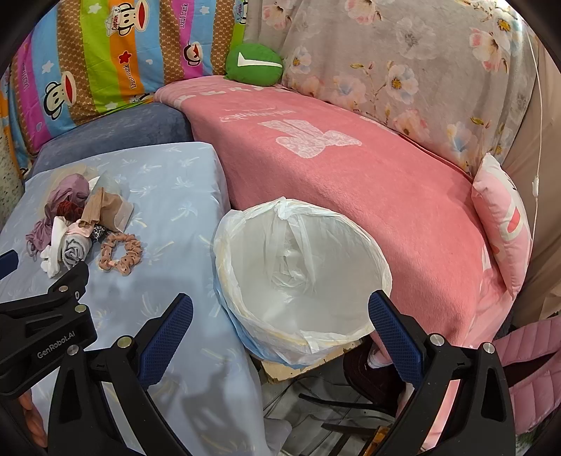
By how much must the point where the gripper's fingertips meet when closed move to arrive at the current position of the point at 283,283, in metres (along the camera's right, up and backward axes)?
(0.002, -0.075, -0.372)

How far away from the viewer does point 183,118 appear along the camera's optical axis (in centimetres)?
72.4

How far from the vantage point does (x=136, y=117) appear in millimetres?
686

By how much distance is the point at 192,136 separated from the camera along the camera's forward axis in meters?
0.796

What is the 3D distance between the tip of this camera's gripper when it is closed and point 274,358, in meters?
0.153

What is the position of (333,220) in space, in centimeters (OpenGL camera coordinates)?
(9.2, 2.8, -37.7)

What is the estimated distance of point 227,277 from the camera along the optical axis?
0.806 feet

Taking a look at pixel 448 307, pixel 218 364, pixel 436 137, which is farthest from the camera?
pixel 436 137

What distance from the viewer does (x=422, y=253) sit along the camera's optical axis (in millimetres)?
317

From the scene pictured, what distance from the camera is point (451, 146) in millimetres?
627

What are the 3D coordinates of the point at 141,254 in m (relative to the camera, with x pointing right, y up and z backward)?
(-0.202, -0.027, -0.265)

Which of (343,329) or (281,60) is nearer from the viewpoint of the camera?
(343,329)

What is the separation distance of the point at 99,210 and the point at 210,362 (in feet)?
0.829

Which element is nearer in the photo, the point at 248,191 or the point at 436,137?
the point at 248,191

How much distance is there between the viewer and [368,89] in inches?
30.35

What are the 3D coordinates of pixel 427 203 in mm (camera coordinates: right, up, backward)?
(341, 77, -424)

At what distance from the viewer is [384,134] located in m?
0.716

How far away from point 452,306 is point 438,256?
0.095 meters

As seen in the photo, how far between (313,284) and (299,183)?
0.718ft

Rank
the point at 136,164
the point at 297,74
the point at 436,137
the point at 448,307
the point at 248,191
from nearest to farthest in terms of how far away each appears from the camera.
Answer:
the point at 448,307
the point at 136,164
the point at 248,191
the point at 436,137
the point at 297,74

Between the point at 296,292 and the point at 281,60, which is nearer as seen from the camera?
the point at 296,292

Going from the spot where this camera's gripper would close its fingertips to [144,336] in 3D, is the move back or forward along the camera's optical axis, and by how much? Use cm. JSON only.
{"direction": "back", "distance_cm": 6.2}

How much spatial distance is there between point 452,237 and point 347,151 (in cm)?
33.7

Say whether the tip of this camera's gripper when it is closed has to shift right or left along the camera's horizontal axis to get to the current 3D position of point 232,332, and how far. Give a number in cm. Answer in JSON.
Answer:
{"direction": "left", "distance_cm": 5.7}

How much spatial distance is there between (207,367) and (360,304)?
0.258 m

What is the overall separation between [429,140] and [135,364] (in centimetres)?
103.4

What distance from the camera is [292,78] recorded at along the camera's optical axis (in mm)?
1016
